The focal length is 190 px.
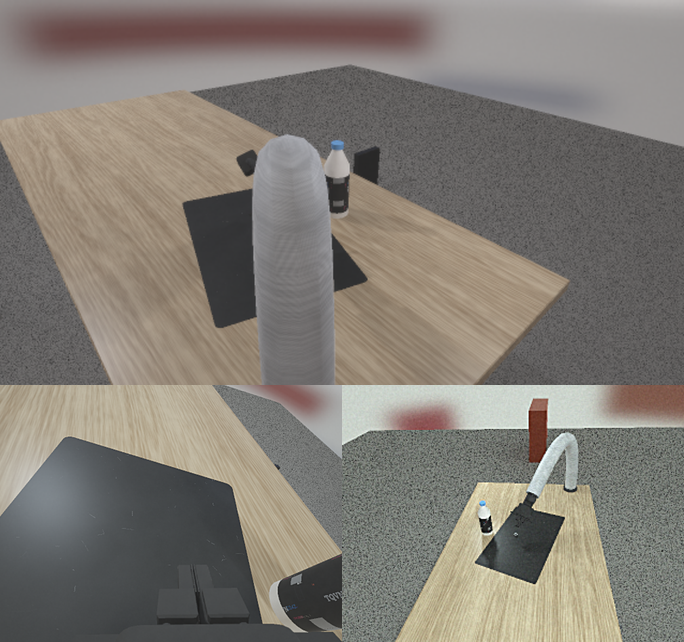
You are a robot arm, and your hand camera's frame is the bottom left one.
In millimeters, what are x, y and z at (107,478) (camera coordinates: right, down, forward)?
(-95, -52, 276)

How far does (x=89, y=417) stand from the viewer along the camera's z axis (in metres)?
0.353

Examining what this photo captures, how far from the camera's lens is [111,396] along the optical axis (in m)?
0.431

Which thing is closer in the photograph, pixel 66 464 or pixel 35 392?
pixel 66 464

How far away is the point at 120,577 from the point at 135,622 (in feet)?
0.149

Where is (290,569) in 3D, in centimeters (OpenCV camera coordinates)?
(18.2, 8.5, 28.1)

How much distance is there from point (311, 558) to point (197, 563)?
0.707 feet

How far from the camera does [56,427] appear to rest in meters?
0.308

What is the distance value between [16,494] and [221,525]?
10.77 inches

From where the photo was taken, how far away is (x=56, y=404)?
13.58 inches

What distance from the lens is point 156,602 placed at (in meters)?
0.195

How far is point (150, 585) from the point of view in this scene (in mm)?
203

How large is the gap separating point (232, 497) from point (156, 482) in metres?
0.145

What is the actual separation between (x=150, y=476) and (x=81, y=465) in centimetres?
10.5

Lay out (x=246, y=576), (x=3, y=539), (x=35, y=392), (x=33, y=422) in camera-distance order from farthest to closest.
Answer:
(x=35, y=392) → (x=33, y=422) → (x=246, y=576) → (x=3, y=539)

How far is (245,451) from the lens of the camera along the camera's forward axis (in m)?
0.479

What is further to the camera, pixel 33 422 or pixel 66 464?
pixel 33 422

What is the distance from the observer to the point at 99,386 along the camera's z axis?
441 mm

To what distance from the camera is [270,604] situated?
9.27 inches

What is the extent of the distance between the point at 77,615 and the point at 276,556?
27.8 cm

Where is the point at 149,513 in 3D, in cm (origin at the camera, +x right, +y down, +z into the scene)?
(-3.1, 0.0, 26.1)

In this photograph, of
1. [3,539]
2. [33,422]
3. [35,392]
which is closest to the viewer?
[3,539]
